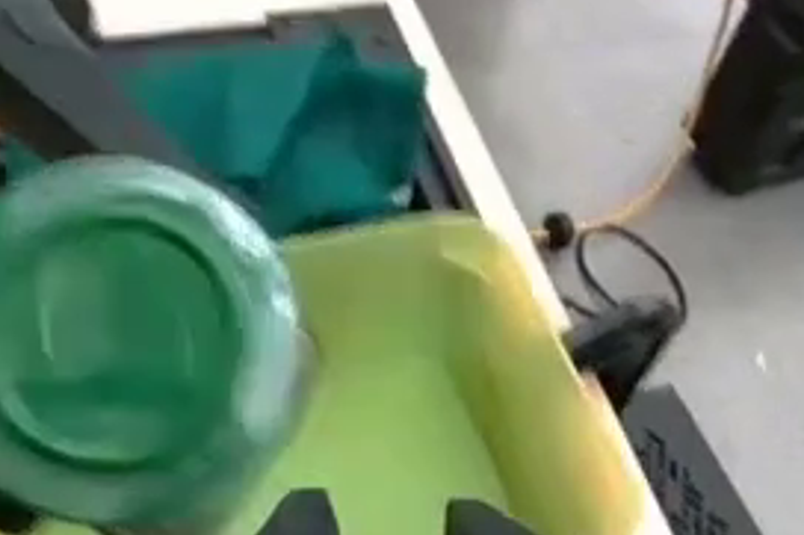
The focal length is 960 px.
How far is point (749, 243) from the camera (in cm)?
164.5
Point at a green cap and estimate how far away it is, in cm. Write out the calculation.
Position in the image: (122, 338)
Edges: (119, 158), (119, 524)
Size in the image = 524 - 158 = 366 px
Actual size ~ 4.3 cm
Depth = focal length * actual size / size in the image = 960 * 4.3 / 366 = 11.3 cm
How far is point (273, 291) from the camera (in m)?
0.114
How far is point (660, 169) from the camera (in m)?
1.735
